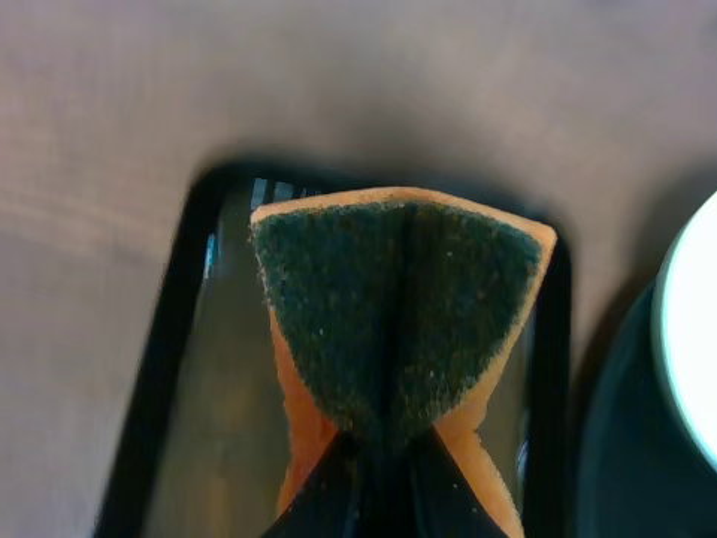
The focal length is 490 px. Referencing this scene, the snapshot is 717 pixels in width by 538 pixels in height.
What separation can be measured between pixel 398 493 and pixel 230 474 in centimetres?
16.8

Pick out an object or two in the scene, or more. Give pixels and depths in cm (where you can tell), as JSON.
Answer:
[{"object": "orange sponge", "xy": [396, 323]}, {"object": "dark rectangular tray", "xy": [187, 372], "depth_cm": 23.7}]

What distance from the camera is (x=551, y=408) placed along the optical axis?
240 millimetres

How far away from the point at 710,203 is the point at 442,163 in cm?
14.3

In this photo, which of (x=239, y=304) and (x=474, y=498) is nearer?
(x=474, y=498)

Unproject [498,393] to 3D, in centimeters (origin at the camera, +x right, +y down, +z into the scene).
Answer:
(7.2, 6.4, 24.6)

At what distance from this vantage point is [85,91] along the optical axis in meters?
0.282

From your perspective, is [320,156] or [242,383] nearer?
[242,383]

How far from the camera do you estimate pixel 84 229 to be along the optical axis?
25.9 centimetres

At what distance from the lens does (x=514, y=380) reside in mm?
249

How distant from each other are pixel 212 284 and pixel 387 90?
157 millimetres

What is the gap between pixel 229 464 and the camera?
0.747 ft

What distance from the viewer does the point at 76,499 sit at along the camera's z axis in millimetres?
223

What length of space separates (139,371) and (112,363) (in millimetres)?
14

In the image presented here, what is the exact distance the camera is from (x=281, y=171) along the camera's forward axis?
0.277 m

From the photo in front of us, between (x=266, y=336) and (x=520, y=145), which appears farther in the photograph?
(x=520, y=145)

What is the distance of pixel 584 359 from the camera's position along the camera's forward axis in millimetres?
258

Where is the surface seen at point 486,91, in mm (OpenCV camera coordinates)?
(82, -113, 304)
